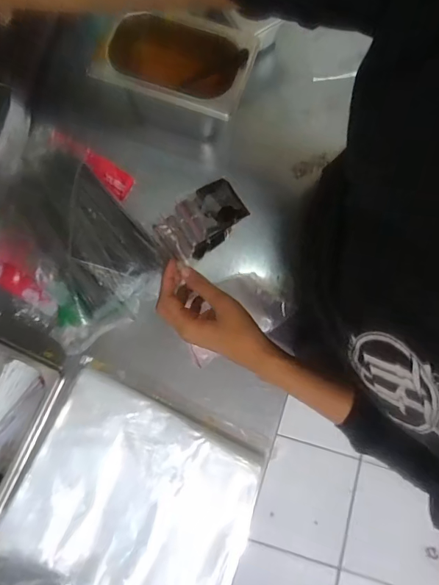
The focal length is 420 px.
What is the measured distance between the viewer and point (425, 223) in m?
0.290

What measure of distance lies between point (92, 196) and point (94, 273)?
0.103 metres

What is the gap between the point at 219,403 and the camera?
0.573 m

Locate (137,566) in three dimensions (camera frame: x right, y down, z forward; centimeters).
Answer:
(-9.9, 30.3, 54.8)

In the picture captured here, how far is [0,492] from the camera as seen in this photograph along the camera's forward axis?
1.672 ft

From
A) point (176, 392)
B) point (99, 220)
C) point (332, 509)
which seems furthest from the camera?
point (332, 509)

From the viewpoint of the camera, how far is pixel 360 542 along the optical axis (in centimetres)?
150.9

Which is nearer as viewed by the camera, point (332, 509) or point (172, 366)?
point (172, 366)

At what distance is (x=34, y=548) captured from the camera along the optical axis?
545mm

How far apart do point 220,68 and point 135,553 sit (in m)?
0.593

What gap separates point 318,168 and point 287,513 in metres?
1.252

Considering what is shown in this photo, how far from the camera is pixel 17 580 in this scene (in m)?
0.536

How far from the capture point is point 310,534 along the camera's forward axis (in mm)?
1502

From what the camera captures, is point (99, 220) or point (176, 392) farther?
point (176, 392)

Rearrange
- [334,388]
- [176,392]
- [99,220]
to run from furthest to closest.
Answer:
[176,392] > [99,220] > [334,388]

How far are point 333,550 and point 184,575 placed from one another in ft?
3.714

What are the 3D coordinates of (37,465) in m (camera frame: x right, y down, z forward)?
(-0.220, 0.195, 0.537)

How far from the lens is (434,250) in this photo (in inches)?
11.36

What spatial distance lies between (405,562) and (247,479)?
1236mm

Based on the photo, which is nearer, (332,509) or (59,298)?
(59,298)

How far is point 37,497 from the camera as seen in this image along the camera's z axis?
0.541 meters

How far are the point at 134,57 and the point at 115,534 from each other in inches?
24.02

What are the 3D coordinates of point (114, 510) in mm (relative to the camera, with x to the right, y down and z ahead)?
(-129, 248, 553)
